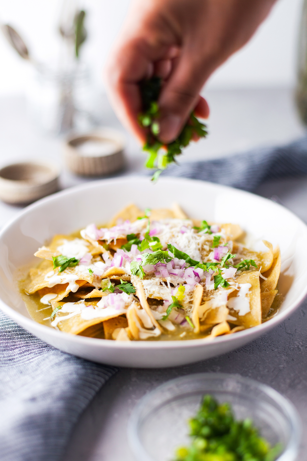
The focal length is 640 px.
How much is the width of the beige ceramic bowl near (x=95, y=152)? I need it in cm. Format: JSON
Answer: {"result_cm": 7.0}
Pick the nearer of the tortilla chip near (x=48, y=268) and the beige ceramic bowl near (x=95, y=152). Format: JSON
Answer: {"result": "tortilla chip"}
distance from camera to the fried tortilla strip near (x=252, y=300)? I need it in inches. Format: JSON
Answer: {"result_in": 17.6}
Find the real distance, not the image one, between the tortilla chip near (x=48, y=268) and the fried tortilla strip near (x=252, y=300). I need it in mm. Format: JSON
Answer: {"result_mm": 168}
